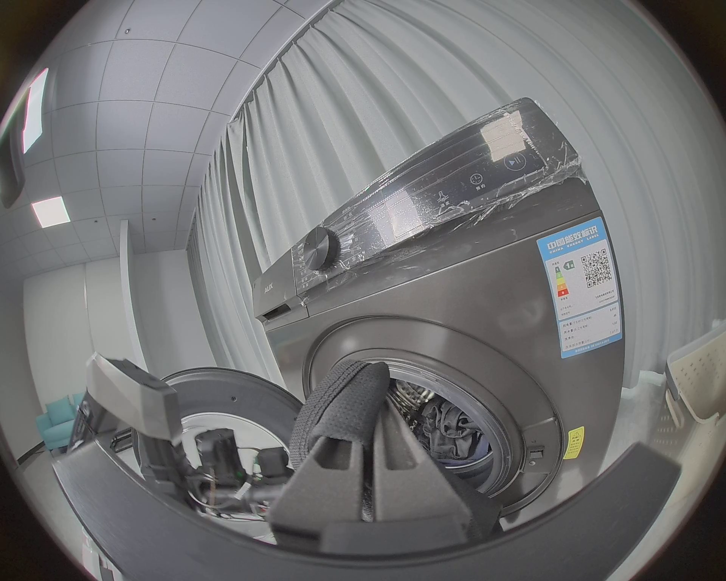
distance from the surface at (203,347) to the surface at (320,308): 380.8 centimeters.
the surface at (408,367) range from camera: 24.0 centimeters.
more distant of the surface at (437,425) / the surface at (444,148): The surface at (437,425).
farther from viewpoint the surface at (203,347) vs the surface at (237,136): The surface at (203,347).
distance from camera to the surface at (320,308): 30.5 centimeters.
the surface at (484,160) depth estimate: 14.1 centimeters.
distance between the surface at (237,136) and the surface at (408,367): 213.4 centimeters.
